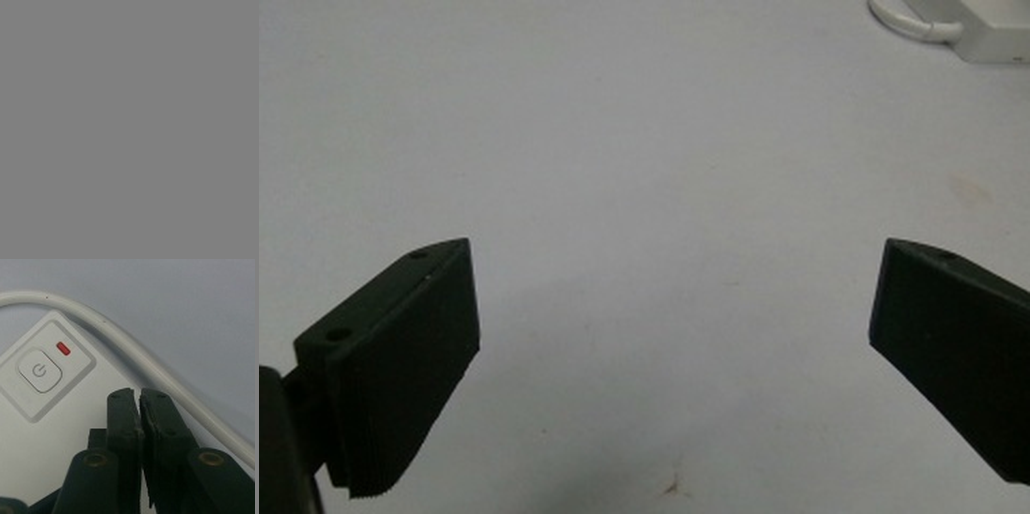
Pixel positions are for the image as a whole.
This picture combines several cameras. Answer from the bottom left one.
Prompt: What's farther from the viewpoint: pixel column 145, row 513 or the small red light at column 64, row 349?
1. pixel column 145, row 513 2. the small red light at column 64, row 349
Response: 2. the small red light at column 64, row 349

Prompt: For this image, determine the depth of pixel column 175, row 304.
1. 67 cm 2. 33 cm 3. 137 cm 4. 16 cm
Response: 4. 16 cm

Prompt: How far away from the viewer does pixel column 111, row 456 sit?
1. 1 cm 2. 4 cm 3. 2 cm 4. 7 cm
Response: 4. 7 cm

